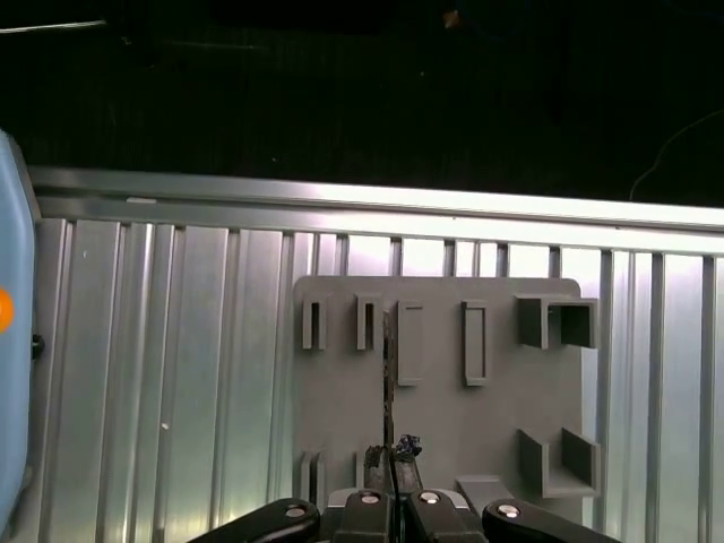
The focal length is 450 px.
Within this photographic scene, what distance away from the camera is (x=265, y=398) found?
0.32 m

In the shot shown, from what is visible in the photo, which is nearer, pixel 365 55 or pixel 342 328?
pixel 342 328

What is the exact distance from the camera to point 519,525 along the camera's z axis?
0.10 metres

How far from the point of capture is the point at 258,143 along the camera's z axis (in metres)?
1.12

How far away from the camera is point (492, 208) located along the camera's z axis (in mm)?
333

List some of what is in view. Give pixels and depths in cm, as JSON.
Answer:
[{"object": "tray", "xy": [499, 419], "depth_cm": 32.0}, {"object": "tabletop", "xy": [170, 372], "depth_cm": 32.0}]

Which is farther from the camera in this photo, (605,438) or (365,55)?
(365,55)

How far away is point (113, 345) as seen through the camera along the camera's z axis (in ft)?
1.05

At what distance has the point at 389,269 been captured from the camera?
1.082 ft

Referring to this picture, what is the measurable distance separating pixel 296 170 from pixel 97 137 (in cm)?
50.5

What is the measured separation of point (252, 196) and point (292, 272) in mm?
62

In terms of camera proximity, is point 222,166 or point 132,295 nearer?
point 132,295

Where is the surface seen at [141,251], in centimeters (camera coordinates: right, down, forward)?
(-15.8, -1.9, 32.4)

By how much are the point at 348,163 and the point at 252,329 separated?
2.861ft

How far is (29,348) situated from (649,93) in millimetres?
1438

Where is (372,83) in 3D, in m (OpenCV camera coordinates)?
(0.031, -0.498, 1.145)

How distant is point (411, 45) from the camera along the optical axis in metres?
1.16

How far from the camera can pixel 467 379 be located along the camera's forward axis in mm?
309
